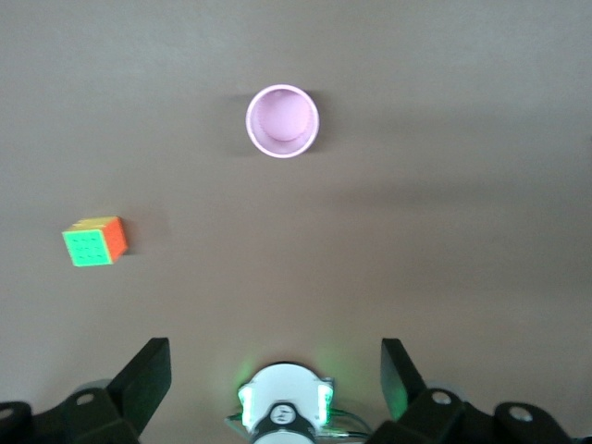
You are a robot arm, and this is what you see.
Q1. How far forward must the end effector still travel before its fingertips draw level with the pink cup (inches)? Say it as you would aloud.
A1. Fifteen inches

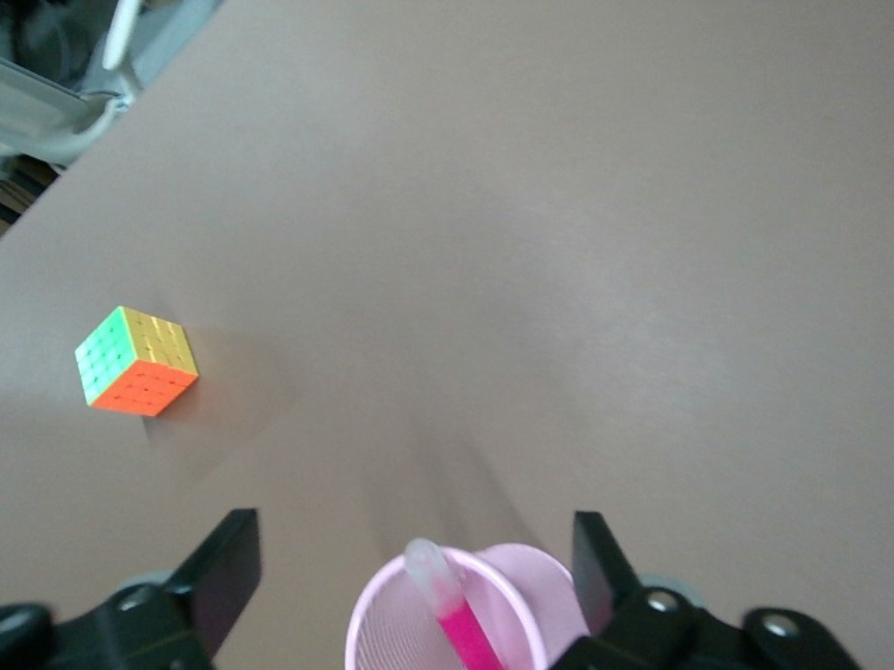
Q2. How far forward must the end effector still travel before its fingertips draw level with the pink cup (inches)? Say it as you would aloud.
A2. Three inches

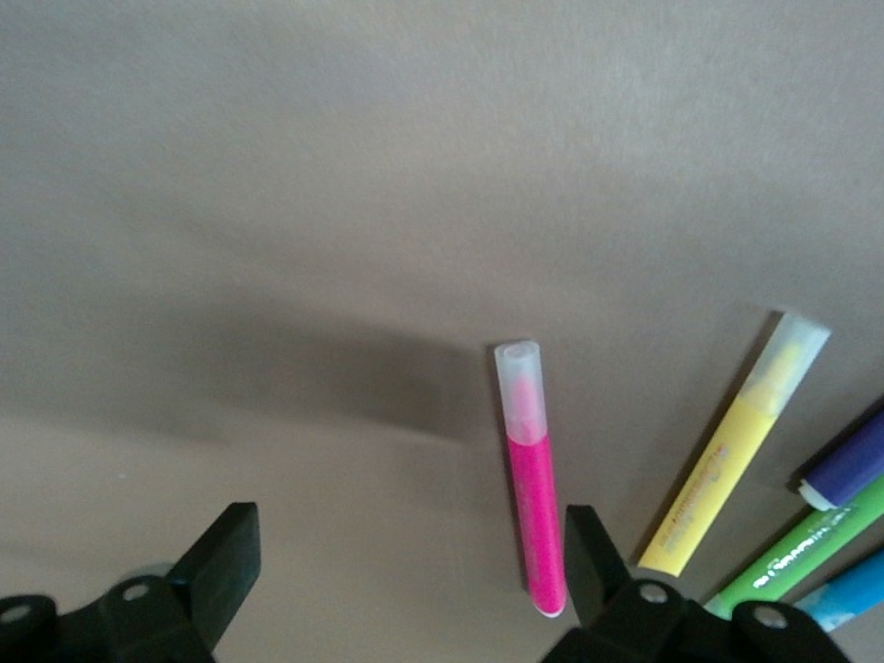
Q3. How far forward must the end effector still travel before its fingertips draw level with the pink marker at (517, 359) (inches)? Say it as you would aloud.
A3. One inch

